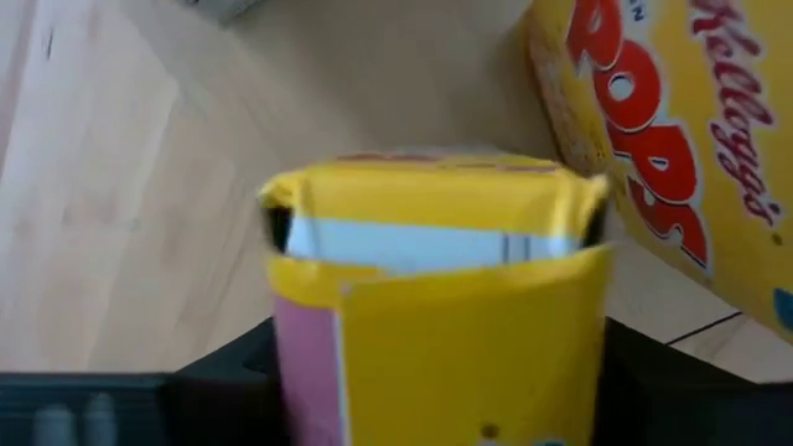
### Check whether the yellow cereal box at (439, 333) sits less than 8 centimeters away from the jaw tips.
Yep.

